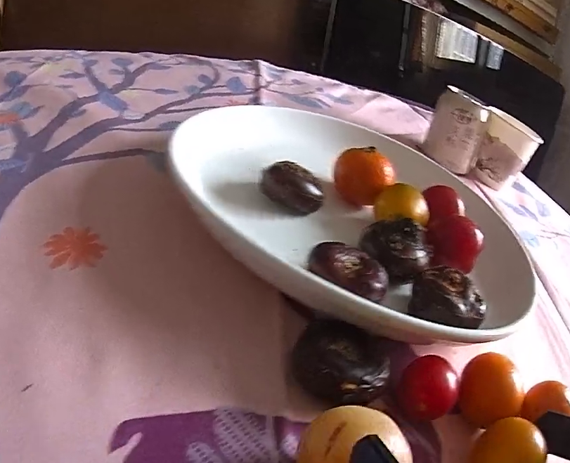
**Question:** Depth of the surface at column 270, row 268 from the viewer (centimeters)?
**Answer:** 18 centimeters

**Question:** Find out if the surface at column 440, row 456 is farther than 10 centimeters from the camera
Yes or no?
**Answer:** yes

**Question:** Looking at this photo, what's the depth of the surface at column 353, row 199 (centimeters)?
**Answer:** 30 centimeters

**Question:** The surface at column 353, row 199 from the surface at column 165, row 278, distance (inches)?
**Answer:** 6 inches

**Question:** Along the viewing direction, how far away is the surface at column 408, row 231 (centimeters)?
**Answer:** 24 centimeters

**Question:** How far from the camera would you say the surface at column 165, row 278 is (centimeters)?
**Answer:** 20 centimeters

